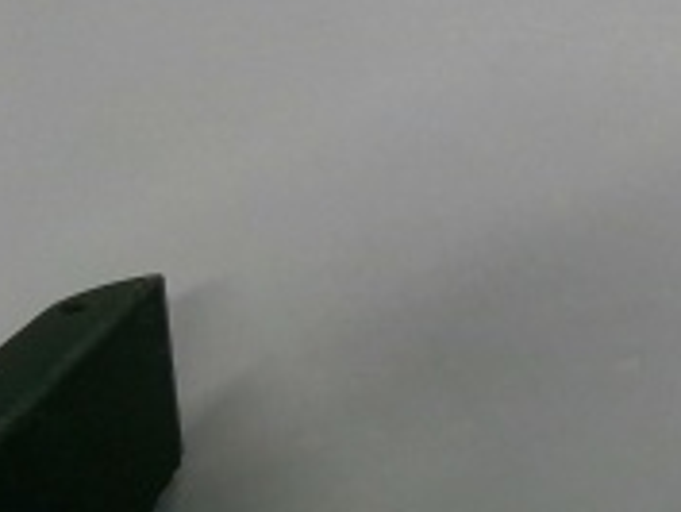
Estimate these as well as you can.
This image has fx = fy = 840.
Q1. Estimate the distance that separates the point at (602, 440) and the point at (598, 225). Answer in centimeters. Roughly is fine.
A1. ~3cm

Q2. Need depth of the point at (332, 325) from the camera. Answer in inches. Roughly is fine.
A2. ~4in

